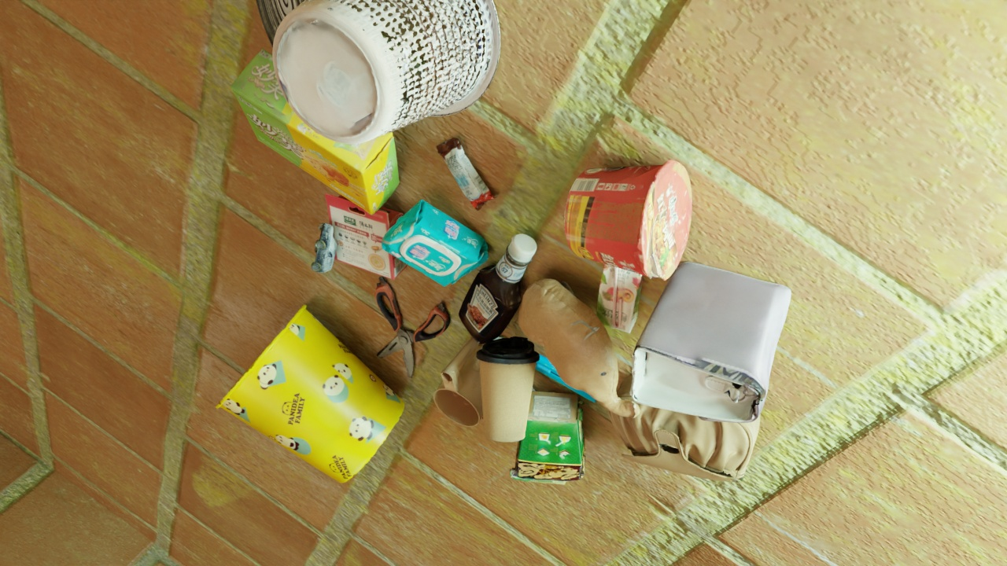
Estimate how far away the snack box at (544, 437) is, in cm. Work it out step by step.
Edge pixels: (548, 392), (548, 482)
True size ≈ 14.1 cm
Apparent size = 482 - 392 = 90 px
Focal length ≈ 720 px
Distance = focal length × true size / apparent size = 720 × 14.1 / 90 = 112.8 cm
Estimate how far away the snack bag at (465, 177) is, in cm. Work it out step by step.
Edge pixels: (445, 141), (484, 203)
True size ≈ 9.8 cm
Apparent size = √((484 - 445)² + (203 - 141)²) = 73 px
Distance = focal length × true size / apparent size = 720 × 9.8 / 73 = 96.7 cm
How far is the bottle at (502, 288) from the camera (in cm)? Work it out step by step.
Edge pixels: (527, 234), (475, 339)
True size ≈ 16.9 cm
Apparent size = √((527 - 475)² + (339 - 234)²) = 117 px
Distance = focal length × true size / apparent size = 720 × 16.9 / 117 = 104.0 cm
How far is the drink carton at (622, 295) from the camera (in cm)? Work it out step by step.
Edge pixels: (621, 268), (613, 329)
True size ≈ 8.1 cm
Apparent size = √((621 - 613)² + (329 - 268)²) = 62 px
Distance = focal length × true size / apparent size = 720 × 8.1 / 62 = 94.1 cm
